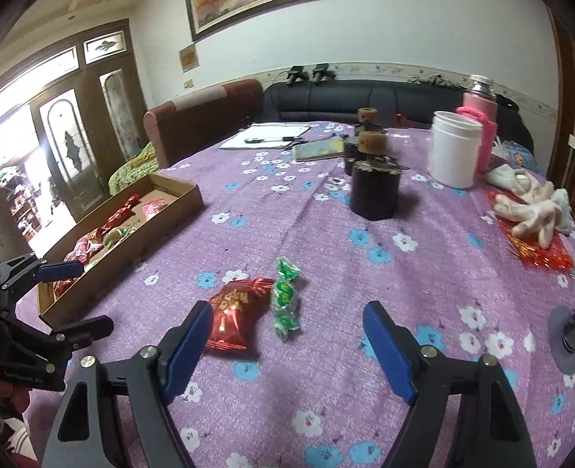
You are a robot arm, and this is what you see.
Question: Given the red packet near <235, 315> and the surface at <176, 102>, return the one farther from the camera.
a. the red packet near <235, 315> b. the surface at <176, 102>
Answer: b

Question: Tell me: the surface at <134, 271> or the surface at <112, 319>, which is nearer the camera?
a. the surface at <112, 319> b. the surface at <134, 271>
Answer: a

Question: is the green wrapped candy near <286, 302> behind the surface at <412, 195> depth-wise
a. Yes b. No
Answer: b

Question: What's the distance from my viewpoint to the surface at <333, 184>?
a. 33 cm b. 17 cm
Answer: a

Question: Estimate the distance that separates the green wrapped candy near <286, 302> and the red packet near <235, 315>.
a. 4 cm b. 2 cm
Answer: a

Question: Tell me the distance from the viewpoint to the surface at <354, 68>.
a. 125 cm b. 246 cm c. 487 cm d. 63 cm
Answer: a

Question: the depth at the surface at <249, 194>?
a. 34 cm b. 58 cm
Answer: a

